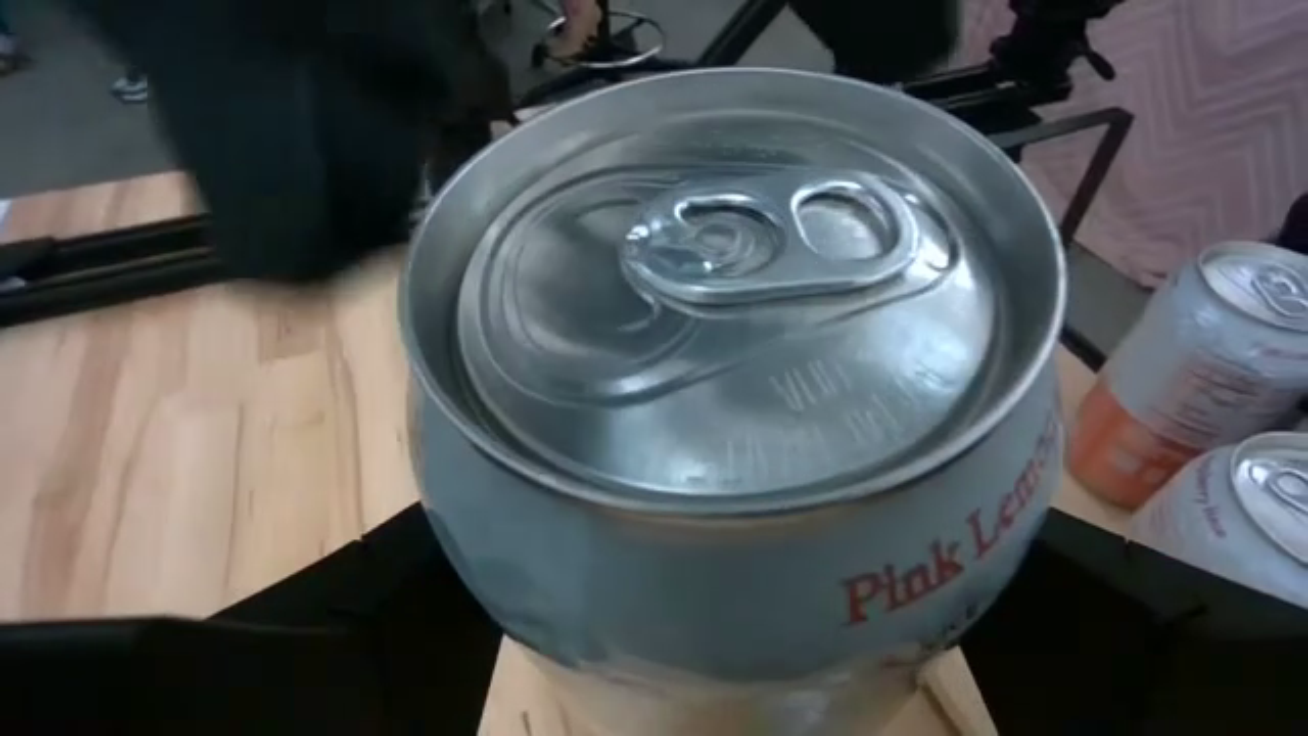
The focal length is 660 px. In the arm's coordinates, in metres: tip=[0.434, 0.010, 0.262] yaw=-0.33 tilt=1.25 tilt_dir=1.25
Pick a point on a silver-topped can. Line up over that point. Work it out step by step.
Silver-topped can: at (1223, 518)
Where the gripper would land: (721, 490)
Error right in the picture ≈ 0.163 m
Error up in the picture ≈ 0.058 m (as if seen from straight overhead; perspective puts the point's pixel below the landing spot)
Picture right, in the arm's axes = (cos(yaw), sin(yaw)) = (cos(-0.33), sin(-0.33)) = (0.946, -0.324)
Picture up, in the arm's axes = (-sin(yaw), cos(yaw)) = (0.324, 0.946)
Move = error right * picture right + error up * picture up = 0.163 * (0.946, -0.324) + 0.058 * (0.324, 0.946) = (0.173, 0.002) m
Goal = tip + move = (0.434, 0.010) + (0.173, 0.002) = (0.607, 0.012) m
Length of the move = sqrt(0.173^2 + 0.002^2) = 0.173 m
Already lined up (within 0.02 m)? 0.173 >= 0.02, so no
